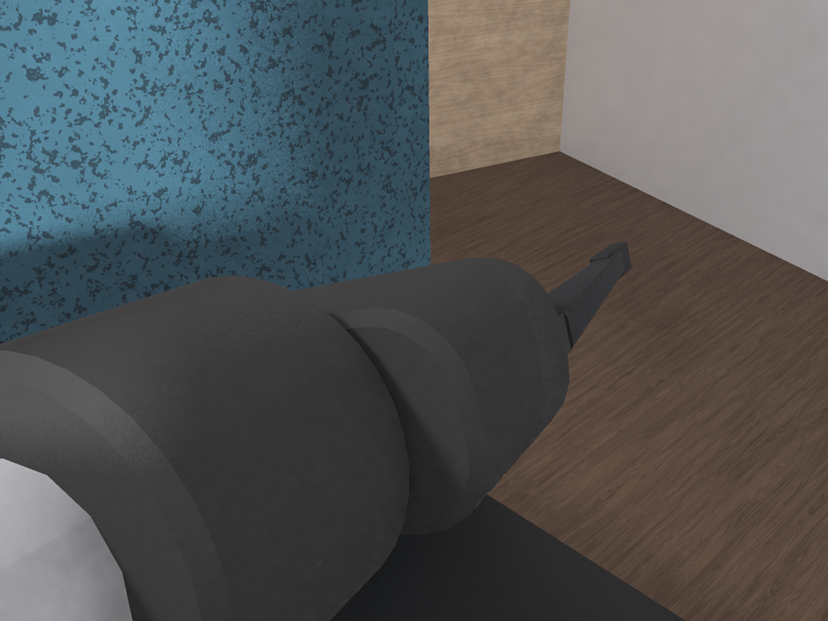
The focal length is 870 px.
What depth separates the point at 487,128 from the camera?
3430mm

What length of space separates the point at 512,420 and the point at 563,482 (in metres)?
1.724

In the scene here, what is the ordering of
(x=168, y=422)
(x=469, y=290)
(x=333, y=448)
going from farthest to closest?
(x=469, y=290), (x=333, y=448), (x=168, y=422)

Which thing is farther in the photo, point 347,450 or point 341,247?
point 341,247

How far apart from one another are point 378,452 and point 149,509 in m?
0.048

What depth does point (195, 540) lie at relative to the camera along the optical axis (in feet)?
0.377

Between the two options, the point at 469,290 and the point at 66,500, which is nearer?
the point at 66,500

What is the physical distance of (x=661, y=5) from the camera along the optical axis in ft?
9.616

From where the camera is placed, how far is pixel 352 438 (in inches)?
5.81

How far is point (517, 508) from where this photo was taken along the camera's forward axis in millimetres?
1771

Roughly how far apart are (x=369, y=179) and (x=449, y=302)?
9.89 inches

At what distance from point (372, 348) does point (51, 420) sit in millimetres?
62

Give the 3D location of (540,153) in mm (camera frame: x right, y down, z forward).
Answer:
(526, -654, 3605)

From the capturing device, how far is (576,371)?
7.223ft

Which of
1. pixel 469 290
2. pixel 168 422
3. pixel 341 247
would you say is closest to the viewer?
pixel 168 422

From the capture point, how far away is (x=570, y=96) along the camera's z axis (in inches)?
137.53

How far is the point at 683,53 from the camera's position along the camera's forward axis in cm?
289.3

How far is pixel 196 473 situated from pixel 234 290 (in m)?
0.049

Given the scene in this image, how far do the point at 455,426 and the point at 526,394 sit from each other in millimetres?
27

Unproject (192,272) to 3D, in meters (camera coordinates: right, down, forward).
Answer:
(-0.092, -0.016, 0.362)

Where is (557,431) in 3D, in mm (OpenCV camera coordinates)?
(329, 277, 1989)

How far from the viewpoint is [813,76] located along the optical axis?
247.2 centimetres
